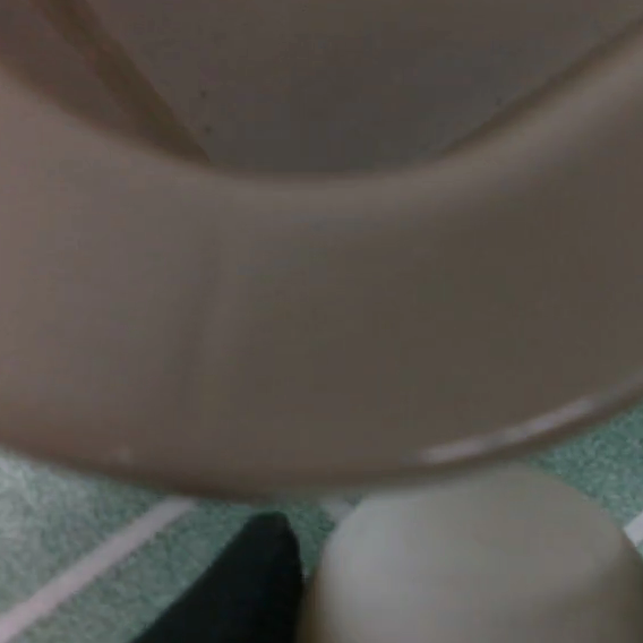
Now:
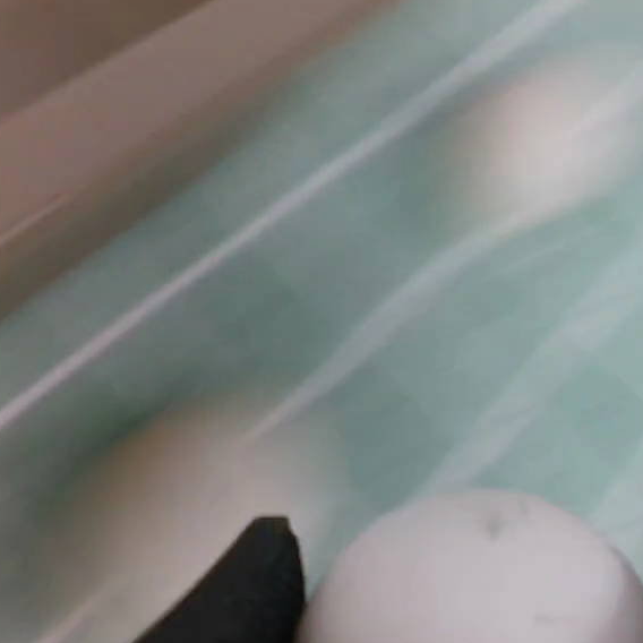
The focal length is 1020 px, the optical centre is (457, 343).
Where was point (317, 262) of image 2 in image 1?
out of view
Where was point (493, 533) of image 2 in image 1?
moved
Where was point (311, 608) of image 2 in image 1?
on the gripper
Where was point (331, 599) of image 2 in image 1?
moved
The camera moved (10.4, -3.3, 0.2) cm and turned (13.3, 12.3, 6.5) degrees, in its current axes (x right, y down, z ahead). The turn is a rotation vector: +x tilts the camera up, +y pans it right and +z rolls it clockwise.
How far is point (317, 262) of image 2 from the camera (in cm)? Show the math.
Same point in image 1: out of view, so can't triangulate
Estimated depth ≈ 20.5 cm
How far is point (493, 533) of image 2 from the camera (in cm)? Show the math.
Same point in image 1: it moved, so can't triangulate
Estimated depth ≈ 10.4 cm
